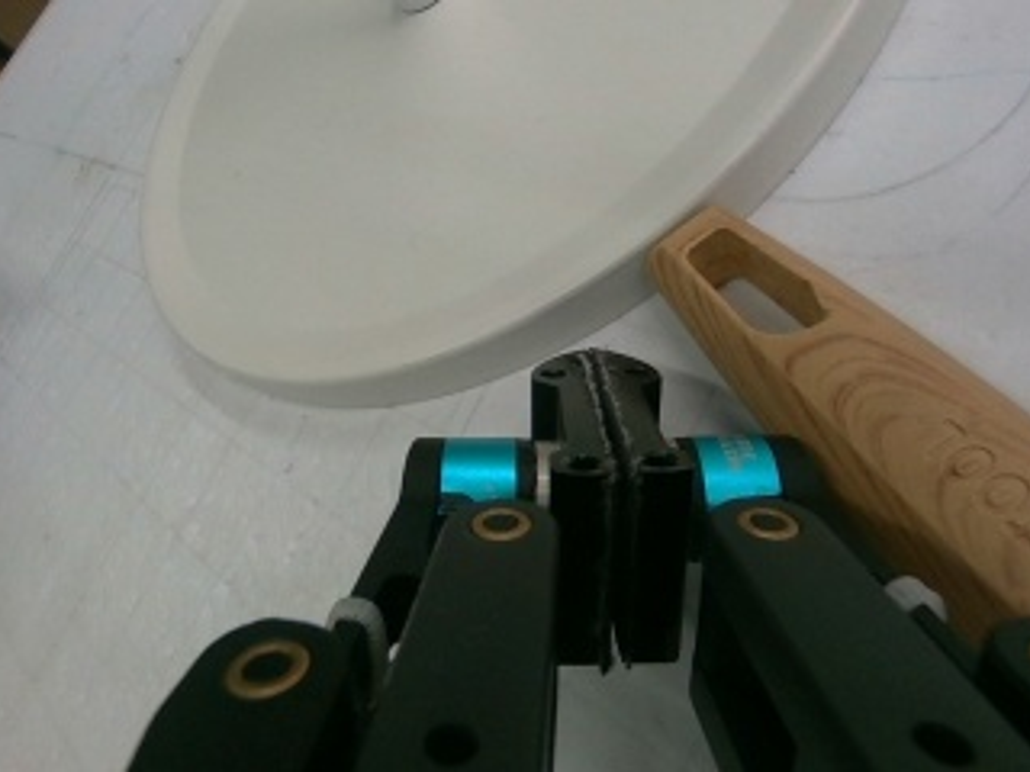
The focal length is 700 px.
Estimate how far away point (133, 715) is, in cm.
14.1
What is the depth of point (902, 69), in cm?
10.9
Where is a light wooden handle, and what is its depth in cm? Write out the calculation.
Pixel: (870, 406)
Endpoints: (874, 538), (989, 387)
Size in pixels = √((989 − 874)² + (538 − 387)²) = 190 px
Real size ≈ 1.9 cm
Depth = focal length × real size / size in pixels = 700 × 1.9 / 190 = 7.0 cm
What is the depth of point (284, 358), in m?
0.142
